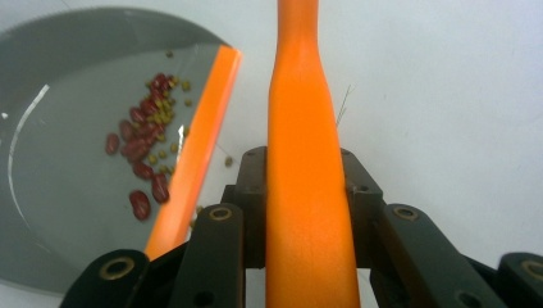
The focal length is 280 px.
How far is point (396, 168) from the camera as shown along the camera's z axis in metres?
0.17

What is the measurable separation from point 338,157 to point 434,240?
3.5cm

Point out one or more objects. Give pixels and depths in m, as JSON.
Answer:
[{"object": "orange plastic brush handle", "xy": [307, 159], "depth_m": 0.085}]

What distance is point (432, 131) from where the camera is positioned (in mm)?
176

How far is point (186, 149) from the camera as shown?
0.17 meters

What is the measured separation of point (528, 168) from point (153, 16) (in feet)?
0.94

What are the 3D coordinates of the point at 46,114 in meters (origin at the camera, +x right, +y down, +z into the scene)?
(-0.154, -0.027, 0.189)

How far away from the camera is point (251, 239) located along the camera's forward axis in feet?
0.26

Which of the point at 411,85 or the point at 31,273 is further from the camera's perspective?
the point at 411,85

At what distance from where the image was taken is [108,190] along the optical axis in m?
0.16

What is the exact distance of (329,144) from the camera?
8.7 cm

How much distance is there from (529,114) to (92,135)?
285 millimetres

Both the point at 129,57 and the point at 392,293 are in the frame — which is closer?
the point at 392,293

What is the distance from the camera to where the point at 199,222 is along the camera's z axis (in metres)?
0.07

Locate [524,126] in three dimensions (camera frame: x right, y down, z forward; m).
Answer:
(0.161, -0.017, 0.176)

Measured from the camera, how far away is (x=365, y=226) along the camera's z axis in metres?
0.08

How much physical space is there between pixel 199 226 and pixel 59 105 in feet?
0.62

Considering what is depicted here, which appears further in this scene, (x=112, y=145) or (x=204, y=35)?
(x=204, y=35)
